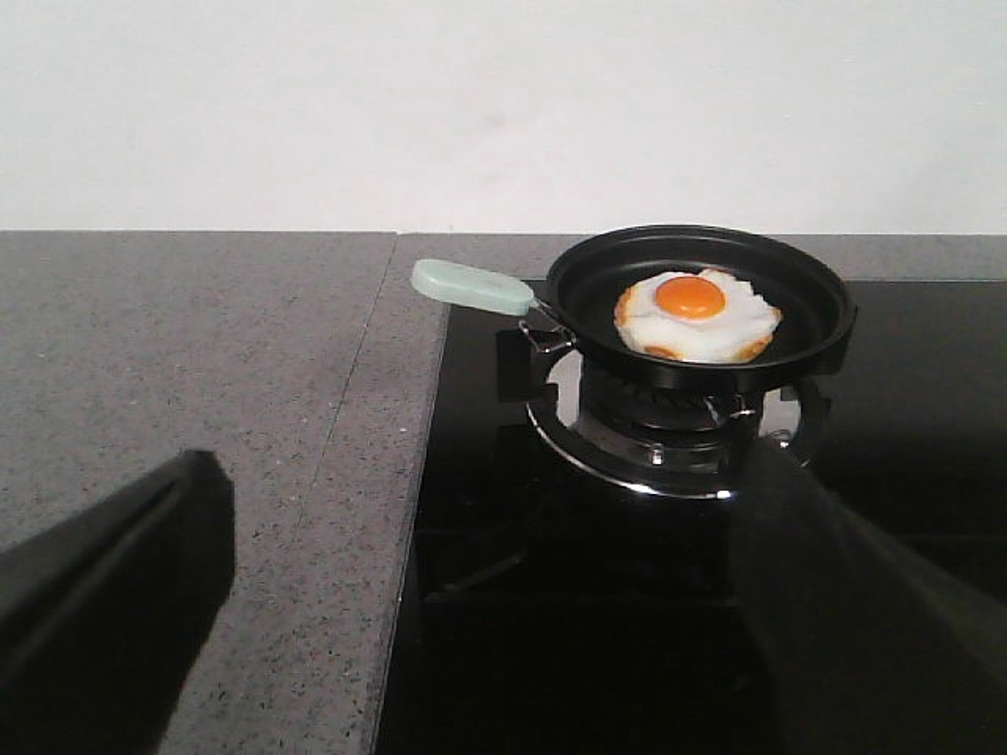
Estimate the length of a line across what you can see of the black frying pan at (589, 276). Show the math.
Physical size ≈ 15.9 cm
Edge pixels: (548, 289), (851, 329)
Apparent size = √((851 - 548)² + (329 - 289)²) = 306 px
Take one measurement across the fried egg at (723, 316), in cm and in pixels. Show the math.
Physical size ≈ 9.2 cm
Edge pixels: (616, 316), (781, 316)
Apparent size = 781 - 616 = 165 px
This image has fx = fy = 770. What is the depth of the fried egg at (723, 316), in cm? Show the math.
Distance from the camera = focal length × physical size / apparent size = 770 × 9.2 / 165 = 42.9 cm
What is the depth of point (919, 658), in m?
0.072
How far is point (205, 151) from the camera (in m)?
0.677
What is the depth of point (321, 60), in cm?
63.3
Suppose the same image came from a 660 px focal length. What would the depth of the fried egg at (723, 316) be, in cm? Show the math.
Distance from the camera = focal length × physical size / apparent size = 660 × 9.2 / 165 = 36.8 cm
